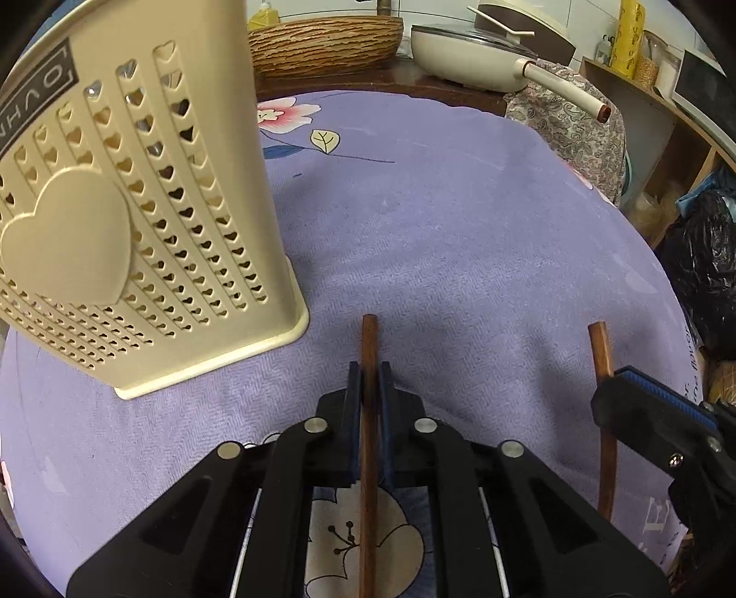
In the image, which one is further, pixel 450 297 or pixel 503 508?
pixel 450 297

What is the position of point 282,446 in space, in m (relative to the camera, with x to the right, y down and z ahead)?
(-0.023, 0.041, 0.067)

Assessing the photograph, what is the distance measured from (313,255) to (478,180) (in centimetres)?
15.1

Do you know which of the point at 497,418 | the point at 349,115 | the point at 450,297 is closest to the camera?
the point at 497,418

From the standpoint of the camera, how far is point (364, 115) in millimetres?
291

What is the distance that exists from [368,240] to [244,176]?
11.4cm

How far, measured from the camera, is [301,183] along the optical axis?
208 mm

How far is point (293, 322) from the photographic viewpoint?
133 mm

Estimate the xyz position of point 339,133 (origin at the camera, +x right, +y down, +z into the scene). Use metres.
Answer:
(-0.030, -0.173, 0.260)

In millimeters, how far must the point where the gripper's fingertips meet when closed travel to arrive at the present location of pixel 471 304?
66

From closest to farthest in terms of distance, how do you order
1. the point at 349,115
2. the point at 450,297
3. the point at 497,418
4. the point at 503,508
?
the point at 503,508 → the point at 497,418 → the point at 450,297 → the point at 349,115

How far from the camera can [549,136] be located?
43.2 centimetres

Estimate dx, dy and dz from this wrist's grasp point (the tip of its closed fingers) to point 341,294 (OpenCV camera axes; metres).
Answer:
(-0.014, -0.037, 0.021)

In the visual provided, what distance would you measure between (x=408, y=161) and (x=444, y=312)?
15.0cm

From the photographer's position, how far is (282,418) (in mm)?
115

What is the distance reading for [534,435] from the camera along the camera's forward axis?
10.5 cm

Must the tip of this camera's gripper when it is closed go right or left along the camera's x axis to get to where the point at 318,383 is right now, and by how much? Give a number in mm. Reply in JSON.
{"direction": "left", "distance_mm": 23}

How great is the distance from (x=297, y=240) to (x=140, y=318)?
0.11m

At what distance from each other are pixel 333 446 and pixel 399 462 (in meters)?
0.02

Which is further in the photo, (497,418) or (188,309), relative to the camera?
(497,418)

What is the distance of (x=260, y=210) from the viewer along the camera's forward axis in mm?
77

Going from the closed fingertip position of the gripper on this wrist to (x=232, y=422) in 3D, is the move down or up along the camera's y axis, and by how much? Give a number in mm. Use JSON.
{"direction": "down", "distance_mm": 23}

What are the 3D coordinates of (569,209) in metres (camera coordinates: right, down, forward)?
(0.169, -0.074, 0.185)

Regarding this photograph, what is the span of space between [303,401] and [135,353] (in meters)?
0.08

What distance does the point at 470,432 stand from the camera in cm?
11.0

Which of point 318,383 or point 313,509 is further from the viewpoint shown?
point 318,383

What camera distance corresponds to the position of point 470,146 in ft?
0.79
